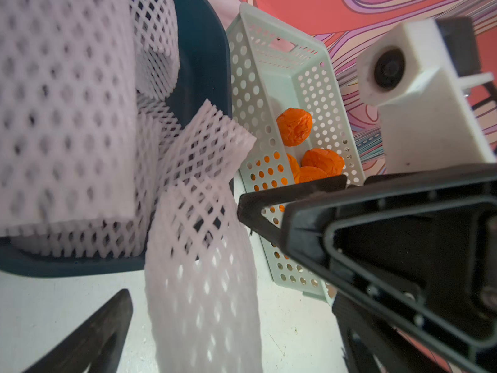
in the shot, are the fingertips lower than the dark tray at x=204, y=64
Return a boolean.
True.
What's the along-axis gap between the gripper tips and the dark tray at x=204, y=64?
0.213 m.
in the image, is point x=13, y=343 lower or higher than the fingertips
Lower.
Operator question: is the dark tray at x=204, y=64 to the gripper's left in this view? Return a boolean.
True
